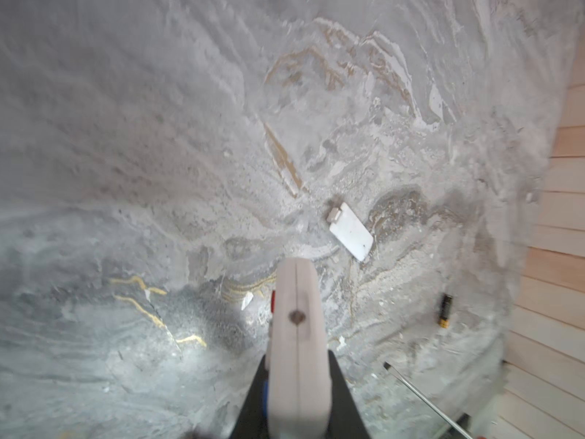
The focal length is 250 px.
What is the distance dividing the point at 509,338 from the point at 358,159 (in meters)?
0.70

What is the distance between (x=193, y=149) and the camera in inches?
5.57

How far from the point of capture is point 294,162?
0.580 ft

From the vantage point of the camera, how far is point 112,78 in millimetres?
119

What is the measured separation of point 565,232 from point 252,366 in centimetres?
68.9

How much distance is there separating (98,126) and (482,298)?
54.2 cm

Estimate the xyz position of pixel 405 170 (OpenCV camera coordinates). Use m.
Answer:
(0.112, -0.045, 0.244)

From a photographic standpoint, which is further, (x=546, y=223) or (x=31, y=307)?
(x=546, y=223)

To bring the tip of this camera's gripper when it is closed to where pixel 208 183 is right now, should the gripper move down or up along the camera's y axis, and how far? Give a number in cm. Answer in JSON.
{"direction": "up", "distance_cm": 7.3}

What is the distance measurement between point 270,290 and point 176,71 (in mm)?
140

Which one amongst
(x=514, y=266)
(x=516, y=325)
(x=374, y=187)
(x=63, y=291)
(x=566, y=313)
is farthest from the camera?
(x=516, y=325)

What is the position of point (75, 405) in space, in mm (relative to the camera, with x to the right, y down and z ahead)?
(-117, 94, 131)

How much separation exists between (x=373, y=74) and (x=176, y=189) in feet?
0.57

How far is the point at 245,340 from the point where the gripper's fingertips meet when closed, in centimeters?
9.9

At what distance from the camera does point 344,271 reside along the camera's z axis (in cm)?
22.3

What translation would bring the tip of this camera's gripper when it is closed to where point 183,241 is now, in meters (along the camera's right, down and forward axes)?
(-0.065, -0.041, 0.054)

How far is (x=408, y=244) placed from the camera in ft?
0.88

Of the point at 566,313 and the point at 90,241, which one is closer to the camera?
the point at 90,241

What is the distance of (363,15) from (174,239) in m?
0.20

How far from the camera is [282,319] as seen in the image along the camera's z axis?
0.07 m

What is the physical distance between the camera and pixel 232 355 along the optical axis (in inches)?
6.95

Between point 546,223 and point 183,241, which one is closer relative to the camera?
point 183,241

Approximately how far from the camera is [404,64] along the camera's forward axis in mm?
219

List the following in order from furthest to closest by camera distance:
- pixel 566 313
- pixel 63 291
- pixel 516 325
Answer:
pixel 516 325 → pixel 566 313 → pixel 63 291

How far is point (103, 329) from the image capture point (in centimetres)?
13.3

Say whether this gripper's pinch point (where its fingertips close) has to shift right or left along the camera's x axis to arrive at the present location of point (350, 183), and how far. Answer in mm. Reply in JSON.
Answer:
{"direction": "right", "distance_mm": 48}

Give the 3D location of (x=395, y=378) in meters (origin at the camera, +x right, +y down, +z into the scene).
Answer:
(0.132, 0.190, 0.306)
